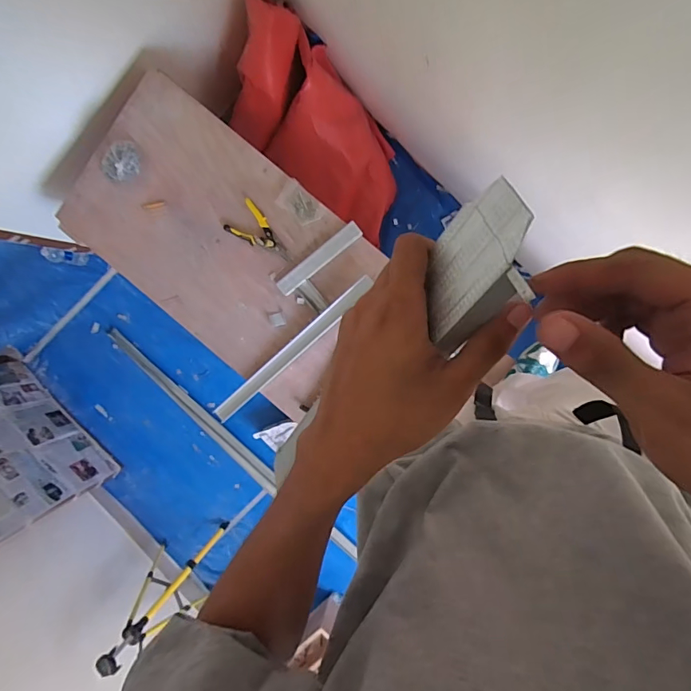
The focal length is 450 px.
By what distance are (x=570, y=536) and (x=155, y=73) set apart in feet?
5.50

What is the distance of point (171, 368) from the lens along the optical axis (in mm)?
2306

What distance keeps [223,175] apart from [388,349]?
1.39 m

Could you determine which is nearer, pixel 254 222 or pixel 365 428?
pixel 365 428

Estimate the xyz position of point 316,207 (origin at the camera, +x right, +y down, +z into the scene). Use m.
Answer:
(-0.091, -0.434, 1.409)

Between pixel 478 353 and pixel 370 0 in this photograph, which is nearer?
pixel 478 353

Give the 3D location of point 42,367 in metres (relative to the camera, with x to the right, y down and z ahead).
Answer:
(-1.583, 0.115, 2.351)

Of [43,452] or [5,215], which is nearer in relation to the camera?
[5,215]

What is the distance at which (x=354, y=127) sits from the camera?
180.5 cm

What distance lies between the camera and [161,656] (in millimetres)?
296

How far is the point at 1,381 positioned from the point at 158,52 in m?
1.67

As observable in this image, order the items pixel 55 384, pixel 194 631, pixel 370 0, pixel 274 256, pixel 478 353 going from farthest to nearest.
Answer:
pixel 55 384
pixel 274 256
pixel 370 0
pixel 194 631
pixel 478 353

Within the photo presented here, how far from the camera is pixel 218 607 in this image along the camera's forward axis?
33.4 cm

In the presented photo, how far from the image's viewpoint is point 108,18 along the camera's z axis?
5.683ft

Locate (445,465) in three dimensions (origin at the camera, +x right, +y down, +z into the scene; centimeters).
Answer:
(9.3, 11.1, 41.7)

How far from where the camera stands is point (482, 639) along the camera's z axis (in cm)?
26.0

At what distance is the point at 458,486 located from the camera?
40.2 centimetres

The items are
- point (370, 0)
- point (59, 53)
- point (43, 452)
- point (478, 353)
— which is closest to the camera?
point (478, 353)

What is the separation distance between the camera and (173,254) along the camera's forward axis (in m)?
1.49

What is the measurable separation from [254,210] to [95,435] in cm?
167.0

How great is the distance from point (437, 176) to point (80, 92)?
56.45 inches

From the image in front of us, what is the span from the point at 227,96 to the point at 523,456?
5.932 feet

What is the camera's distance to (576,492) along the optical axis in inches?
13.90
